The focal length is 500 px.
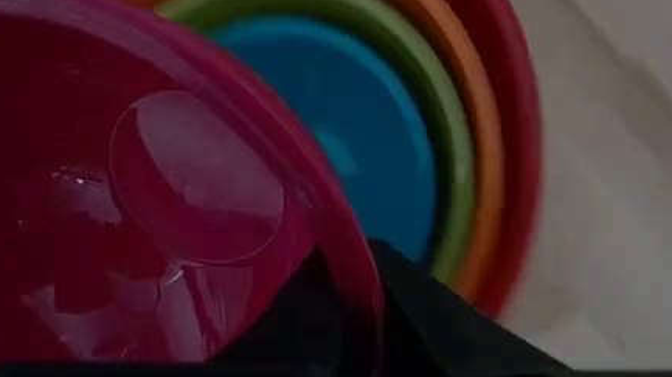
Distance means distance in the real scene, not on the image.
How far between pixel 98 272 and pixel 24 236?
0.072ft

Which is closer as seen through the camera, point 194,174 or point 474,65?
point 194,174

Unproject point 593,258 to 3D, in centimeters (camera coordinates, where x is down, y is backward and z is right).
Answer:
(3.5, -26.2, 12.9)

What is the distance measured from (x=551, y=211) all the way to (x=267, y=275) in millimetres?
192

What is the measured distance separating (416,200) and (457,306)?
0.422 ft

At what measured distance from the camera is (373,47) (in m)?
0.214

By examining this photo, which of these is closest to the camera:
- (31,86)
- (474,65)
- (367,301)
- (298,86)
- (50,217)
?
(367,301)

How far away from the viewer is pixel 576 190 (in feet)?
0.870

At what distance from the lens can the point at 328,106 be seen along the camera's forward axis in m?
0.228

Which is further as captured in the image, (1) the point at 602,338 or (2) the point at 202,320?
(1) the point at 602,338

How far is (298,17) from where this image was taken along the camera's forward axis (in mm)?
225

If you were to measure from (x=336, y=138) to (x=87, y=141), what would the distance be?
12.2 cm

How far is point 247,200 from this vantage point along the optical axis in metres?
0.122

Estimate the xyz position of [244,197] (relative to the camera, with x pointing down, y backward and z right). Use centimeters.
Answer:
(0.2, -12.2, -2.3)

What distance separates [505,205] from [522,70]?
48 mm

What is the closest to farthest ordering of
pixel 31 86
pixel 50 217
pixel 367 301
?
pixel 367 301 → pixel 31 86 → pixel 50 217

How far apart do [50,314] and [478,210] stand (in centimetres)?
14.1

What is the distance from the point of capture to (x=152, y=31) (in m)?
0.075

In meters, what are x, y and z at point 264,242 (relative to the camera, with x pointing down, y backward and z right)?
(0.013, -0.124, -0.018)

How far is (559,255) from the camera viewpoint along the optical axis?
0.874 feet

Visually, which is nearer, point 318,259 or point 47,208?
point 318,259

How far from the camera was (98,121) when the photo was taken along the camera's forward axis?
0.394 feet

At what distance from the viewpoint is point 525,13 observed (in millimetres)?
274
